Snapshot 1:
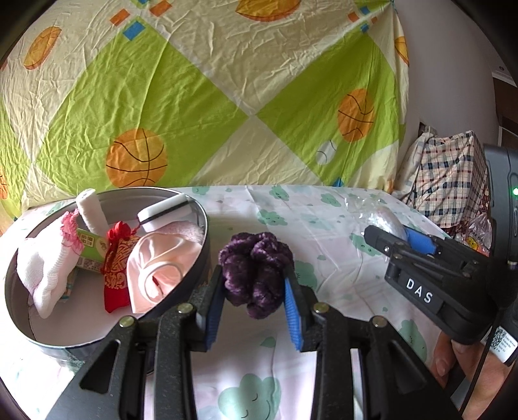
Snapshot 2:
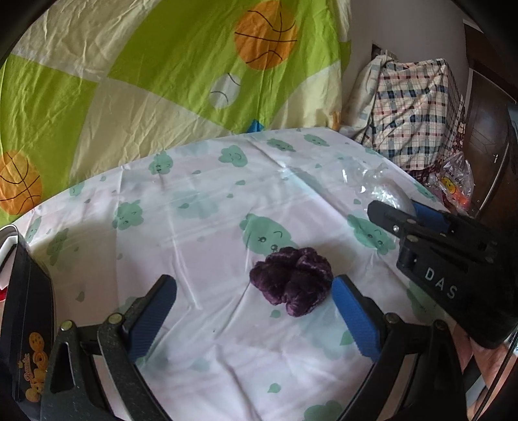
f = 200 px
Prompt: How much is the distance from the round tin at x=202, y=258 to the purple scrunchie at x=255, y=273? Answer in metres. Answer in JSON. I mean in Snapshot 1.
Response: {"estimate_m": 0.059}

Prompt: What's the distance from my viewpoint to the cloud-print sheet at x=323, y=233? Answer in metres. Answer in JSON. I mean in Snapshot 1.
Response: {"estimate_m": 0.317}

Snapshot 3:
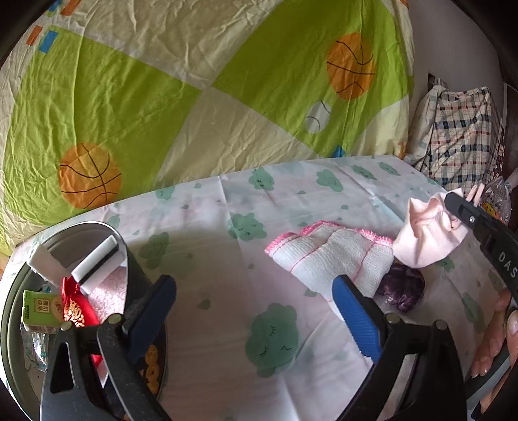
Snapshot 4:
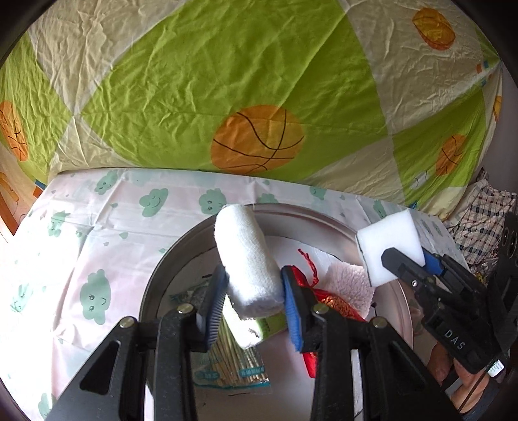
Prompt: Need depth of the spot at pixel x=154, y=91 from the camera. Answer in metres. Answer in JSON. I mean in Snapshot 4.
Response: {"estimate_m": 0.203}

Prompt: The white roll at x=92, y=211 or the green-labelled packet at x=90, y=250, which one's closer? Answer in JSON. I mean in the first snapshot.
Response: {"estimate": "green-labelled packet"}

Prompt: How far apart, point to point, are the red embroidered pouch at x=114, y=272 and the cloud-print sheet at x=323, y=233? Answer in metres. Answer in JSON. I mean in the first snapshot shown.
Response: {"estimate_m": 0.304}

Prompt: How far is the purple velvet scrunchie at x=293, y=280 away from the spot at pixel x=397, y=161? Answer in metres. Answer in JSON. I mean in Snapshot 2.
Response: {"estimate_m": 0.574}

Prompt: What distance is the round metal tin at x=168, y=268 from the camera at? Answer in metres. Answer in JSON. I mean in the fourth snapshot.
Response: {"estimate_m": 0.169}

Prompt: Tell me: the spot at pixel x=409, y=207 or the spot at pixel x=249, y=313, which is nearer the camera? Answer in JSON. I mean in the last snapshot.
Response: {"estimate": "spot at pixel x=249, y=313"}

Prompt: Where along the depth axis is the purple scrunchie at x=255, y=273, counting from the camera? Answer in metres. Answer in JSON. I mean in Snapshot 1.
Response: {"estimate_m": 0.110}

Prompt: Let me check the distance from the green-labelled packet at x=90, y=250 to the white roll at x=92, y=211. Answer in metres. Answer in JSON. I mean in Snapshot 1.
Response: {"estimate_m": 0.066}

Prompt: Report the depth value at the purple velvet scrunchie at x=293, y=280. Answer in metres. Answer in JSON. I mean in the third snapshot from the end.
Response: {"estimate_m": 0.124}

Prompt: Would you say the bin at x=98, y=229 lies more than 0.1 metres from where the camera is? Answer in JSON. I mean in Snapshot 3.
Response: {"estimate": true}

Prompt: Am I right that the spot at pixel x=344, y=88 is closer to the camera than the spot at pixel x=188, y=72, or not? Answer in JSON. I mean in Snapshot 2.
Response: {"estimate": false}

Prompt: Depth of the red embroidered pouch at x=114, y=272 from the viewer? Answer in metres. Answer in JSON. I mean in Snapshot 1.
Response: {"estimate_m": 0.159}

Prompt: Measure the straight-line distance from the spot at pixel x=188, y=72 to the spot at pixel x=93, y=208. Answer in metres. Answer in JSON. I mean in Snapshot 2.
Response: {"estimate_m": 0.266}

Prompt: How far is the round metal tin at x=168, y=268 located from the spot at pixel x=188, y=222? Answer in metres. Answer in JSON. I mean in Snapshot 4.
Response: {"estimate_m": 0.114}

